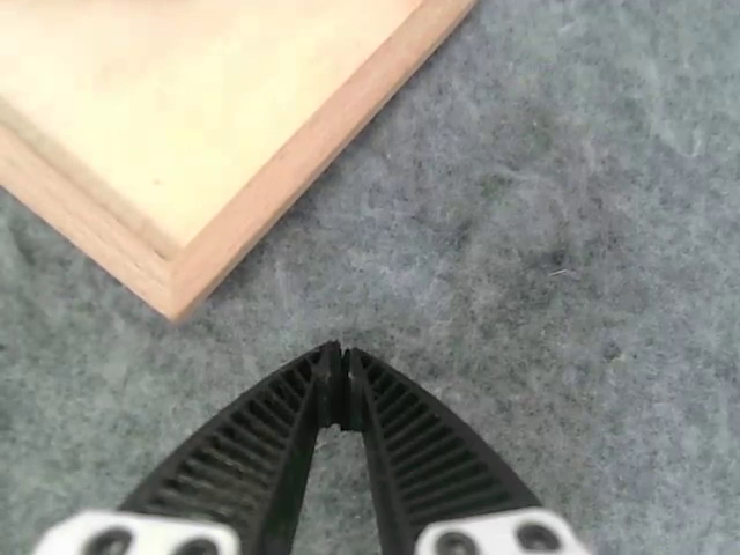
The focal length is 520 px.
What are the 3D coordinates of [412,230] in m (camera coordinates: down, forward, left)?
(-0.013, 0.148, -0.009)

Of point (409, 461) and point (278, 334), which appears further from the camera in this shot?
point (278, 334)

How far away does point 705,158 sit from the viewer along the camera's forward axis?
16.8cm

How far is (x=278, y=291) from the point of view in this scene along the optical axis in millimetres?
139

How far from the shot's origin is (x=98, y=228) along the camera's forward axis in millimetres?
116

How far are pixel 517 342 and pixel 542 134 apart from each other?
6.3 centimetres

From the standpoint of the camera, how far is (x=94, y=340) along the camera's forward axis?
0.130 meters

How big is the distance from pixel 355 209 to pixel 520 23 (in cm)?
7.9

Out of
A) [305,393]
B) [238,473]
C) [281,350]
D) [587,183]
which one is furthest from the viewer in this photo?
[587,183]

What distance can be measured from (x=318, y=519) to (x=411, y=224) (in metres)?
0.082

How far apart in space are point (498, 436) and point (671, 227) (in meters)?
0.085

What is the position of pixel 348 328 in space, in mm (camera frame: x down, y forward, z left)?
(14, 141, 9)

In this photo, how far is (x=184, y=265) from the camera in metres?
0.117

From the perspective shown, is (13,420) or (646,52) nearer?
(13,420)

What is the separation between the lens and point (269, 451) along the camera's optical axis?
0.303 ft

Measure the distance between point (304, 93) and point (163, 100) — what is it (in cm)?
3.7

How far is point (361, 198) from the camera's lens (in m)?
0.146

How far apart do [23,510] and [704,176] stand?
0.696 ft

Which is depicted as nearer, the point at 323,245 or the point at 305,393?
the point at 305,393

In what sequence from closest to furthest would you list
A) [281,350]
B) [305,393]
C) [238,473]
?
[238,473] < [305,393] < [281,350]

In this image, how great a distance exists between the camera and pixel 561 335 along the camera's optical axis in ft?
0.500

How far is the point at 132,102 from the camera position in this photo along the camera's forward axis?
0.446 ft

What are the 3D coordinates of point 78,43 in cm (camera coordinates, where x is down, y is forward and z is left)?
(-6.1, 13.5, 7.9)
